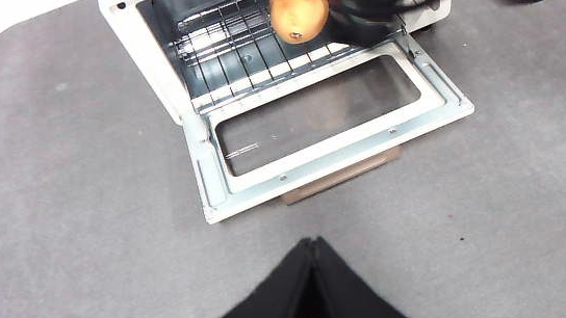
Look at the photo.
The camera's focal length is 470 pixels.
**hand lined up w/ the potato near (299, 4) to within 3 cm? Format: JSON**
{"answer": false}

